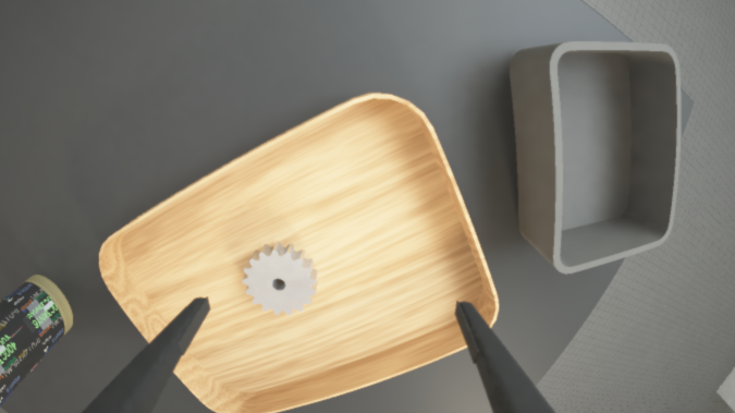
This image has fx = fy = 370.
Query: Gripper aimed at the tray seen at column 357, row 244, within 2 inches? Yes or no?
Result: yes
Query: Is the bin seen at column 599, row 147 sitting left or right of the fingertips?
Result: Hmm, right.
Query: What is the spot at pixel column 84, row 106's position relative to the fingertips, in the tool frame? (Unit: inches)
Result: 7.3 inches to the left, 3.0 inches up and 4.3 inches forward in the gripper frame.
Query: How should the jaws travel relative to themselves to get to the bottle seen at column 11, row 344? (Unit: inches)
Result: 10.2 inches to the left, 3.4 inches down and 1.0 inches forward to get there.
Query: In camera terms, does the TCP go up or down to point at the spot at pixel column 382, row 14?
Result: Go up to aim at the spot at pixel column 382, row 14.
Query: how much do we shift the wrist sideways to center the fingers on the gear seen at column 285, row 269
(Unit: inches)
Result: About 1.4 inches to the left, I think.
